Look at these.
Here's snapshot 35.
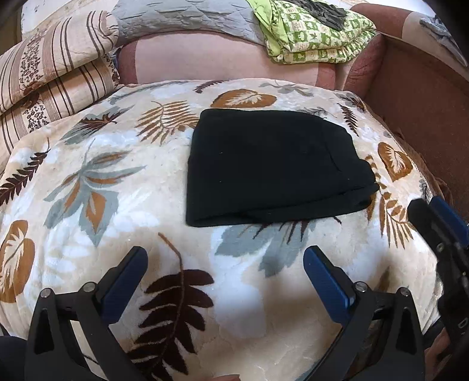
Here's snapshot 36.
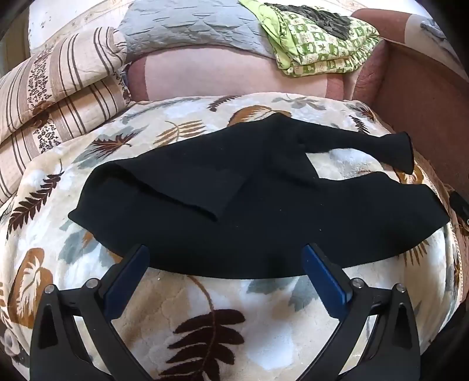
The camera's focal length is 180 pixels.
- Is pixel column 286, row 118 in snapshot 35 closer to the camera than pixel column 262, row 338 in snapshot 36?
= no
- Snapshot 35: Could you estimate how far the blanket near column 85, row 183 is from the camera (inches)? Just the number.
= 6.8
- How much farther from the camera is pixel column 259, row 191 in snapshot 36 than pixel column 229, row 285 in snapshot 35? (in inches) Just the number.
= 2.5
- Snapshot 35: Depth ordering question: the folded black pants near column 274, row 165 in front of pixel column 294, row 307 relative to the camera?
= no
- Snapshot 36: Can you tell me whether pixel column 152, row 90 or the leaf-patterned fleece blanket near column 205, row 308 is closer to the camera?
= leaf-patterned fleece blanket near column 205, row 308
